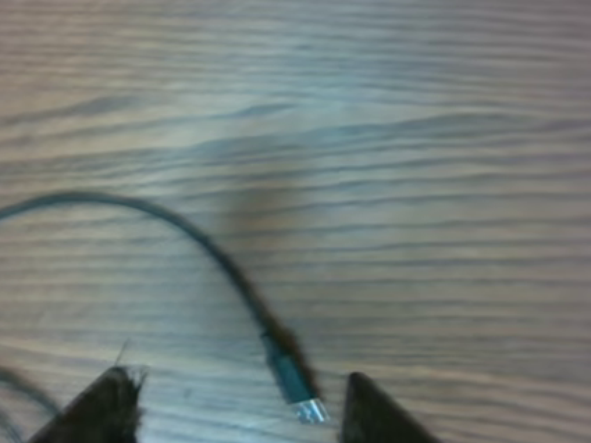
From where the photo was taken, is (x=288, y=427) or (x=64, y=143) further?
(x=288, y=427)

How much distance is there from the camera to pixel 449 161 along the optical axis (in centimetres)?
21.2

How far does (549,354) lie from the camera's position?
0.737 ft

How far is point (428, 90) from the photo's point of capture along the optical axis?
0.685 feet

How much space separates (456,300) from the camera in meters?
0.219

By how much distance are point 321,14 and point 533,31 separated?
9.2 centimetres

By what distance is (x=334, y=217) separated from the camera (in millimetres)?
212

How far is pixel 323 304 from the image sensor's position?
216mm

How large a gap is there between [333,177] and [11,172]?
0.151 metres

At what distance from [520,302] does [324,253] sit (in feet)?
0.309

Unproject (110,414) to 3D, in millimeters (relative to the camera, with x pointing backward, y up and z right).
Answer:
(-67, -30, -29)

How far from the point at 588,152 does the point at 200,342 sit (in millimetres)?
198

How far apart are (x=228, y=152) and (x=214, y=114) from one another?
1.8 cm

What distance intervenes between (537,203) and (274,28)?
143 millimetres

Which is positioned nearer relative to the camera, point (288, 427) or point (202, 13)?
point (202, 13)

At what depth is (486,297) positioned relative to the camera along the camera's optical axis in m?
0.220

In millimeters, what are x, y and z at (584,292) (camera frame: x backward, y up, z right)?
(-222, -33, 133)

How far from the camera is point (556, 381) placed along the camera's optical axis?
0.742 ft

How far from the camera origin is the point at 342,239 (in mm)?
213

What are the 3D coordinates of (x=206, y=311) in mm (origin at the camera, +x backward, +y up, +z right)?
(-213, -43, -43)
